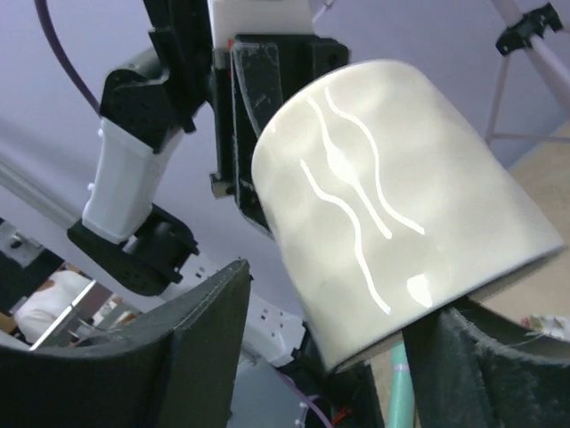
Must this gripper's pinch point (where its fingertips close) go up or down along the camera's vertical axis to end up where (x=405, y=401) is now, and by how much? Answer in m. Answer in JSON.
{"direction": "down", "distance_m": 0.218}

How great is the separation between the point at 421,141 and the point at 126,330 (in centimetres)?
8.9

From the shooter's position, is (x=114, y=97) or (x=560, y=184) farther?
(x=560, y=184)

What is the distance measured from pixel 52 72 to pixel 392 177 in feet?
2.536

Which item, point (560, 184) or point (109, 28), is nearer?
point (560, 184)

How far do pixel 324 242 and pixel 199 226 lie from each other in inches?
28.96

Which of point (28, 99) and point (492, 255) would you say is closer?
point (492, 255)

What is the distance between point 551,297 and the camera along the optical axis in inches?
17.73

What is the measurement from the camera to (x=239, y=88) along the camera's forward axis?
0.669 ft

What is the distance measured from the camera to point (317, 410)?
575mm

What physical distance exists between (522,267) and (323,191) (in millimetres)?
60

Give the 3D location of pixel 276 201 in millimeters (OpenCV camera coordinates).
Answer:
(-2, -4, 133)

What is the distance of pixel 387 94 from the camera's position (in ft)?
0.389

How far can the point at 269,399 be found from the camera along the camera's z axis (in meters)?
0.724

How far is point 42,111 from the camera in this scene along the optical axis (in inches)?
28.87

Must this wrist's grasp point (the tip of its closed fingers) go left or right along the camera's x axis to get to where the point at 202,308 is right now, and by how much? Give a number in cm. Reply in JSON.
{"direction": "left", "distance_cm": 3.3}

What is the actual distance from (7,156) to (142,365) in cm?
86.8

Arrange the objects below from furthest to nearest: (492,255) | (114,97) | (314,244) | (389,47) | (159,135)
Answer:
(389,47)
(159,135)
(114,97)
(314,244)
(492,255)

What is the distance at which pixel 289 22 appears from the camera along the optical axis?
216mm

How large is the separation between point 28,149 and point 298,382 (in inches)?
25.41

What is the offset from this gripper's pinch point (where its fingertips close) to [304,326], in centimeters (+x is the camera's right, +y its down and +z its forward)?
(1.6, 13.7, 41.8)

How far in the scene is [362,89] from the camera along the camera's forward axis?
0.120 meters

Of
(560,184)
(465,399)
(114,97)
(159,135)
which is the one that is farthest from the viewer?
(560,184)

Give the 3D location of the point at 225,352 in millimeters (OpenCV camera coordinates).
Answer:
(-16, 39, 111)

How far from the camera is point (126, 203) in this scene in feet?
1.398

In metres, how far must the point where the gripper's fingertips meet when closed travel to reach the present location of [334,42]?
0.136

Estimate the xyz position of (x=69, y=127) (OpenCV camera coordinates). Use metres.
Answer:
(-0.389, -0.157, 0.743)
